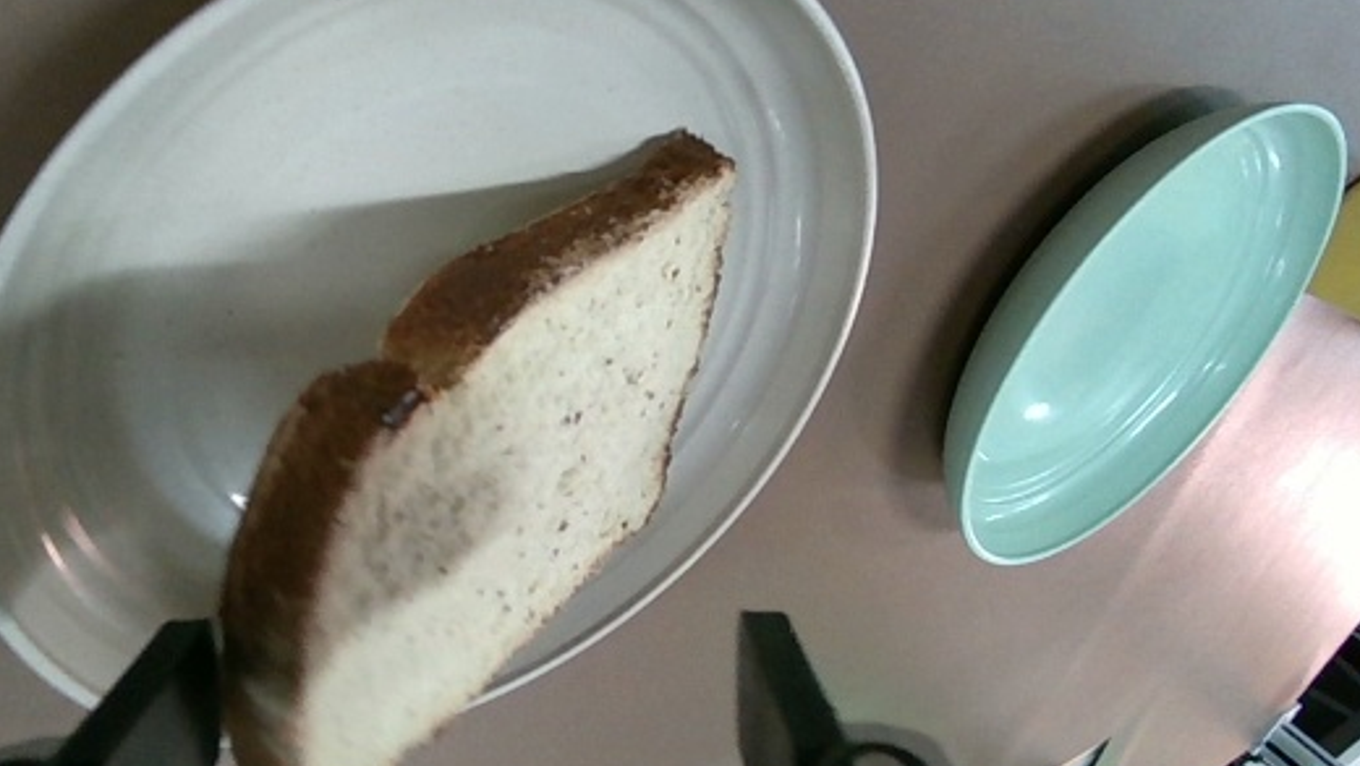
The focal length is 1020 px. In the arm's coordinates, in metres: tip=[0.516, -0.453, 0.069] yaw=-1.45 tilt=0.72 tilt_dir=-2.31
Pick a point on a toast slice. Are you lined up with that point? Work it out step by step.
Toast slice: pixel (490, 466)
Spot straight below the gripper: (450, 595)
Offset right in the picture ≈ 0.011 m
Offset up in the picture ≈ 0.022 m
Picture right, in the arm's axes = (cos(yaw), sin(yaw)) = (cos(-1.45), sin(-1.45)) = (0.121, -0.993)
Picture up, in the arm's axes = (-sin(yaw), cos(yaw)) = (0.993, 0.121)
Move = offset right × picture right + offset up × picture up = 0.011 × (0.121, -0.993) + 0.022 × (0.993, 0.121) = (0.023, -0.008) m
New position = tip + move = (0.516, -0.453) + (0.023, -0.008) = (0.539, -0.461) m
Length of the move = √(0.023² + (-0.008)²) = 0.024 m
Lined up (within 0.02 m)? 0.024 ≥ 0.02, so no
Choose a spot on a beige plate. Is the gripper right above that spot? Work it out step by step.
Beige plate: pixel (359, 100)
Spot straight below the gripper: (450, 595)
Offset right in the picture ≈ 0.014 m (as if seen from straight overhead; perspective puts the point's pixel left of the landing spot)
Offset up in the picture ≈ 0.067 m
Picture right, in the arm's axes = (cos(yaw), sin(yaw)) = (cos(-1.45), sin(-1.45)) = (0.121, -0.993)
Picture up, in the arm's axes = (-sin(yaw), cos(yaw)) = (0.993, 0.121)
Move = offset right × picture right + offset up × picture up = 0.014 × (0.121, -0.993) + 0.067 × (0.993, 0.121) = (0.068, -0.006) m
New position = tip + move = (0.516, -0.453) + (0.068, -0.006) = (0.584, -0.459) m
Length of the move = √(0.068² + (-0.006)²) = 0.068 m
Lined up (within 0.02 m)? 0.068 ≥ 0.02, so no
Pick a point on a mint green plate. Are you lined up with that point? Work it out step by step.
Mint green plate: pixel (1154, 330)
Spot straight below the gripper: (450, 595)
Offset right in the picture ≈ 0.334 m
Offset up in the picture ≈ -0.115 m (as if seen from straight overhead; perspective puts the point's pixel above the landing spot)
Picture right, in the arm's axes = (cos(yaw), sin(yaw)) = (cos(-1.45), sin(-1.45)) = (0.121, -0.993)
Picture up, in the arm's axes = (-sin(yaw), cos(yaw)) = (0.993, 0.121)
Move = offset right × picture right + offset up × picture up = 0.334 × (0.121, -0.993) + (-0.115) × (0.993, 0.121) = (-0.074, -0.346) m
New position = tip + move = (0.516, -0.453) + (-0.074, -0.346) = (0.442, -0.799) m
Length of the move = √((-0.074)² + (-0.346)²) = 0.354 m
Lined up (within 0.02 m)? 0.354 ≥ 0.02, so no
